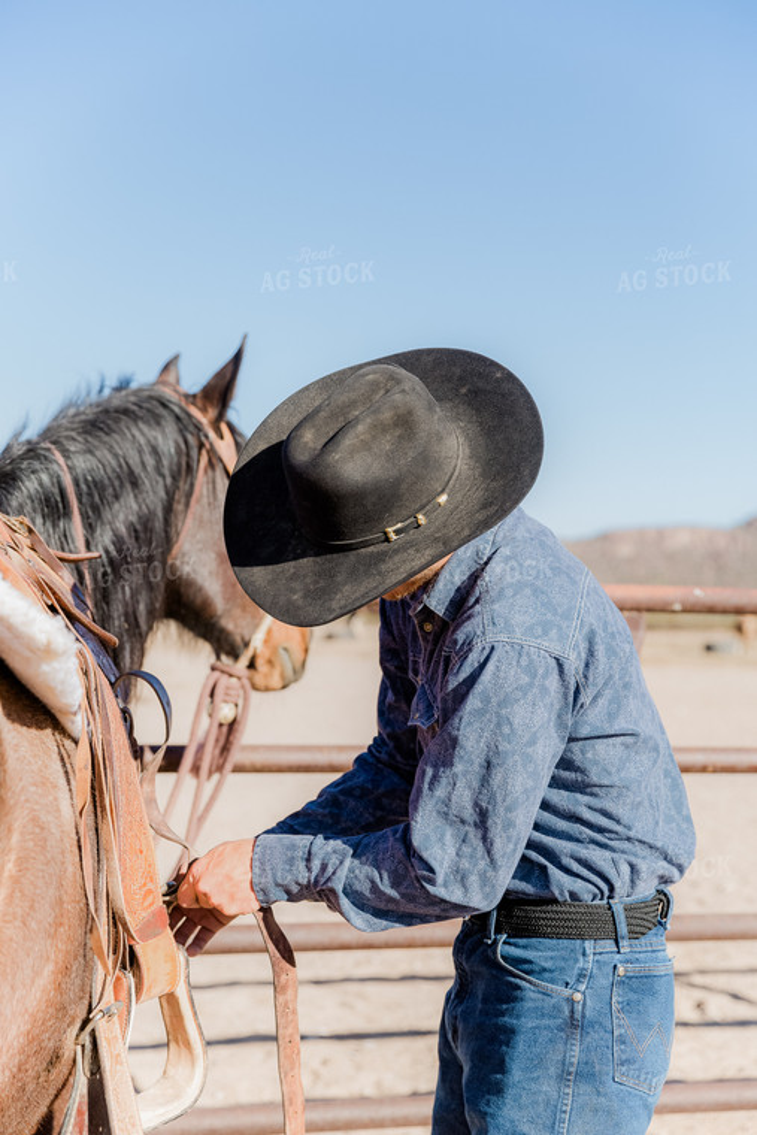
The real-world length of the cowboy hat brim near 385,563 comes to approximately 1.2 ft.
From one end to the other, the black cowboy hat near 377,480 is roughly 1.2 ft.
